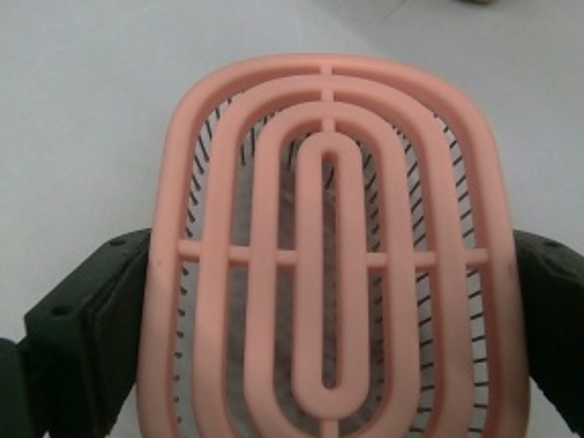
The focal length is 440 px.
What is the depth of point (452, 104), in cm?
9.4
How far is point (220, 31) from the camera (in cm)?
14.8
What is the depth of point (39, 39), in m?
0.145
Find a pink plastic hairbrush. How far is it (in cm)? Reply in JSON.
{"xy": [405, 345], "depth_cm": 7.9}
